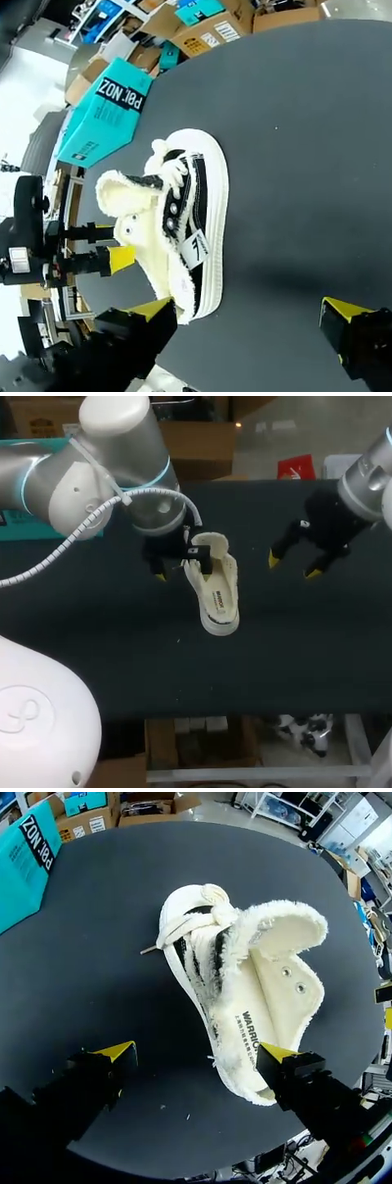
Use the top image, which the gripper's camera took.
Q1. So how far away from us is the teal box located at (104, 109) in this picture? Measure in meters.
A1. About 0.432 meters.

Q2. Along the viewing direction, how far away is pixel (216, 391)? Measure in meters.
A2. About 0.207 meters.

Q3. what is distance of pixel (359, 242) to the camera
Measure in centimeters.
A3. About 15.0 centimeters.

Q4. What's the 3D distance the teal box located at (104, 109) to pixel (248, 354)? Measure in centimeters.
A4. About 54.8 centimeters.

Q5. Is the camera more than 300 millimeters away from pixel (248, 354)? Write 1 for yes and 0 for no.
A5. 0

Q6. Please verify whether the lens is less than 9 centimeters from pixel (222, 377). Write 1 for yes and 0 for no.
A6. 0

